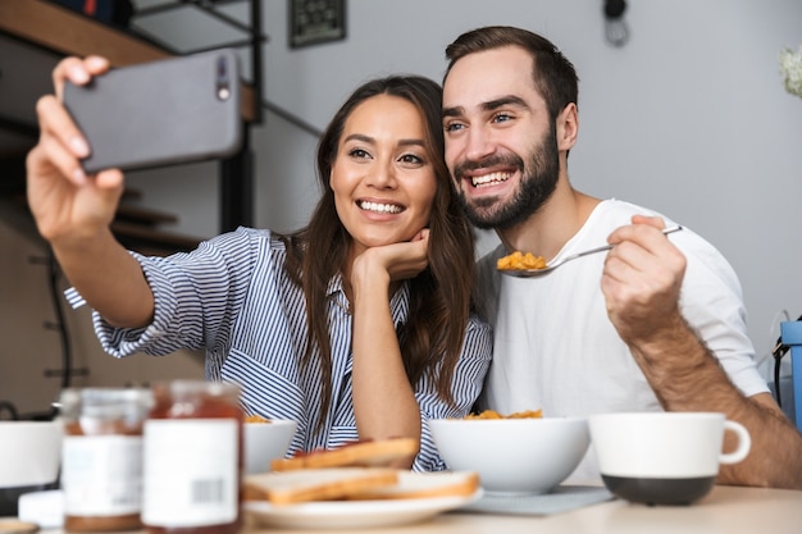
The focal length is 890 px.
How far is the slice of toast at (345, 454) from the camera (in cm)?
77.1
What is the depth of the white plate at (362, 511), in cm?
69.3
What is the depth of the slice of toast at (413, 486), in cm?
74.2
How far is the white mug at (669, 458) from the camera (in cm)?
81.2
